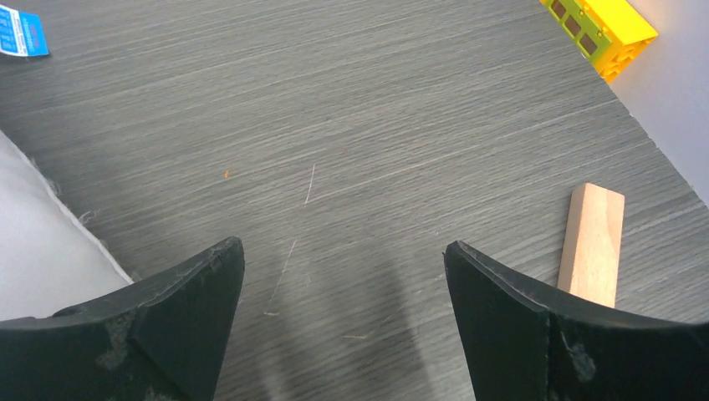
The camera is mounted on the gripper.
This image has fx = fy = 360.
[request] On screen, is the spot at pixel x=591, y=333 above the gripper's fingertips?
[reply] No.
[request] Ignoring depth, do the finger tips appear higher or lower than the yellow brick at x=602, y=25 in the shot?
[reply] Lower.
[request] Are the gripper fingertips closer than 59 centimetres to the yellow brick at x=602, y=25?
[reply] Yes.
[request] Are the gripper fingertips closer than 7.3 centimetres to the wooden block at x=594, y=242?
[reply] No.
